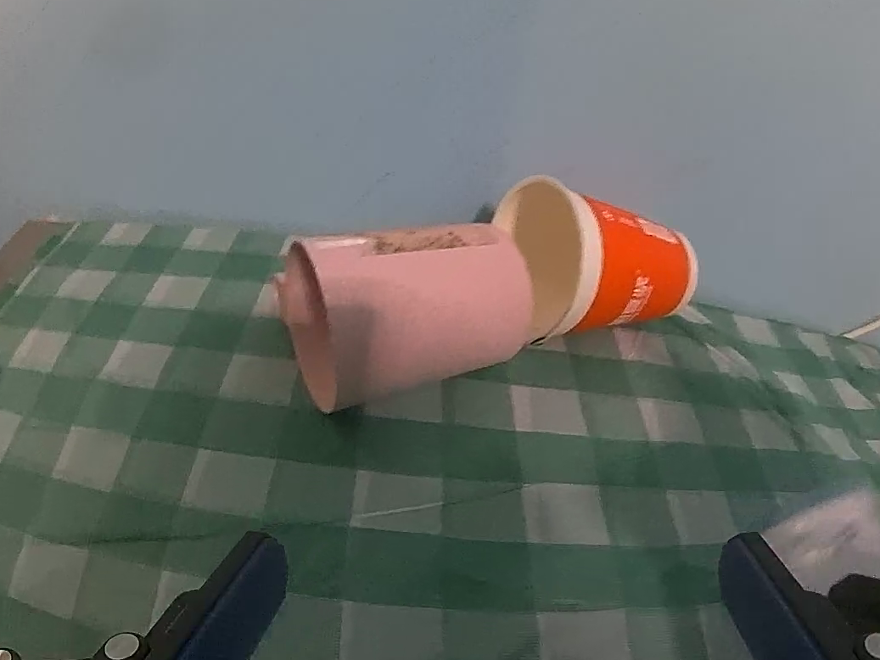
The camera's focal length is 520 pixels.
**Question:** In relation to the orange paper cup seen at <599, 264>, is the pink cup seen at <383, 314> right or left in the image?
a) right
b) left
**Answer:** b)

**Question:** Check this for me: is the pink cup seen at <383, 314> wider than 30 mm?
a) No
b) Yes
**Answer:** b)

